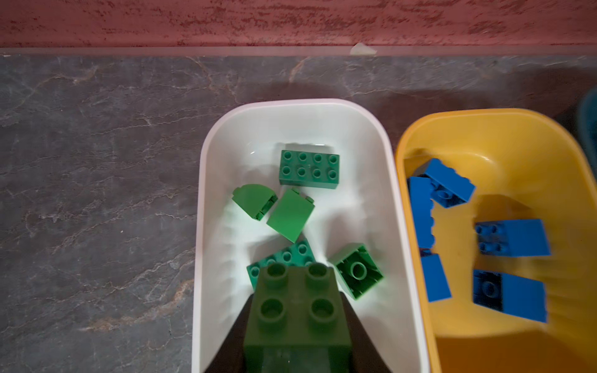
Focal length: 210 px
For an observer way out past the dark green four-stud brick at (297, 310) and the long eight-stud brick at (308, 168), facing the camera, which would be the background object, the long eight-stud brick at (308, 168) or the dark green four-stud brick at (297, 310)? Return JSON.
=> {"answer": "the dark green four-stud brick"}
Suppose a sound pulse were emitted from the camera. Which would it hit later, the dark green four-stud brick at (297, 310) or the long eight-stud brick at (308, 168)? Return JSON.
=> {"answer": "the long eight-stud brick"}
